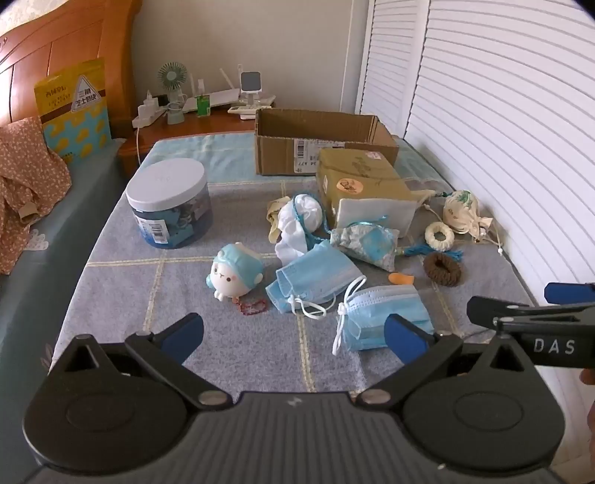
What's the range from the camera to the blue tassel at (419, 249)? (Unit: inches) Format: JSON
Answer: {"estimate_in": 12.3}
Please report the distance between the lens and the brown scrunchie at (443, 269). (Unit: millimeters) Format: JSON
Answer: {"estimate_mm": 288}
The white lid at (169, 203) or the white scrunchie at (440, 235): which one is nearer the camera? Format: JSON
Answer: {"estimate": "white lid"}
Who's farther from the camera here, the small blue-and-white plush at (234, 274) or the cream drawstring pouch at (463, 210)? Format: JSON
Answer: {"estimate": "cream drawstring pouch"}
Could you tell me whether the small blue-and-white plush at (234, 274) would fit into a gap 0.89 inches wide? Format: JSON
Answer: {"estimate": false}
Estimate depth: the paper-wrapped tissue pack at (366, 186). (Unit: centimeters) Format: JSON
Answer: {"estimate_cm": 30.1}
